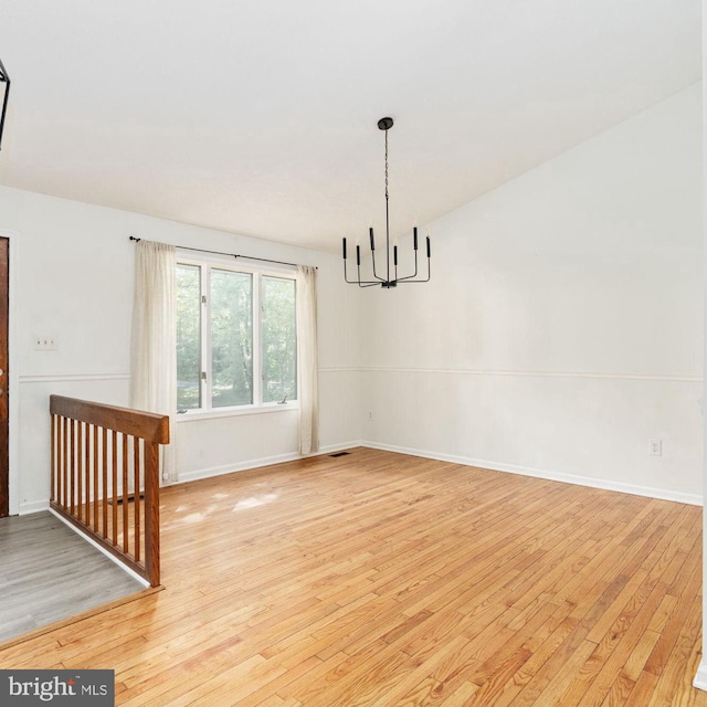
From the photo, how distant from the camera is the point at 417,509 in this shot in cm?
371

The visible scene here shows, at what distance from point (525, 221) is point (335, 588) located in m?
3.76

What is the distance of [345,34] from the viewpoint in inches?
106

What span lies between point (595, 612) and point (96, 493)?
9.13ft

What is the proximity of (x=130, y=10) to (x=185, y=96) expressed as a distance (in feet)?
2.07

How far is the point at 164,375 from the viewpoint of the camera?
14.2 ft

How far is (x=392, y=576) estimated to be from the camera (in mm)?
2613

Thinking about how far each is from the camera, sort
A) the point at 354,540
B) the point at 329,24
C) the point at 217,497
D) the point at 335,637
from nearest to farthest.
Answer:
the point at 335,637 < the point at 329,24 < the point at 354,540 < the point at 217,497

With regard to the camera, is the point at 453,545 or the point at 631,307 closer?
the point at 453,545

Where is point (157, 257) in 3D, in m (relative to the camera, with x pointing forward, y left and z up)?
(4.29, 1.73, 0.84)

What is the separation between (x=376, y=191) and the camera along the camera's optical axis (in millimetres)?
4594

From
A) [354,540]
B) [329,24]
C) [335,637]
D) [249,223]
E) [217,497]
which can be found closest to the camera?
[335,637]

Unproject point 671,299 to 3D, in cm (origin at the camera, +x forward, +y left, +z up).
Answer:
(386, -252, 42)

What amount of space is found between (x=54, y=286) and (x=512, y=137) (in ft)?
12.7

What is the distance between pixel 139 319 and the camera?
4176 millimetres

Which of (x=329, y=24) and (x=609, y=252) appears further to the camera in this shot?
(x=609, y=252)

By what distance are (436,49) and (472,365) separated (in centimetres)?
301

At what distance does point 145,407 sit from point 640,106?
4.77 meters

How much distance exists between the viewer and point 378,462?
534 cm

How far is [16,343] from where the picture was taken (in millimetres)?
3615

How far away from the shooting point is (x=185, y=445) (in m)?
4.55

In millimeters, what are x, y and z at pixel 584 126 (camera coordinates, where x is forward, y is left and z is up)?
(4074, -1936, 1899)

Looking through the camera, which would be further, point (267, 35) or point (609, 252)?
point (609, 252)
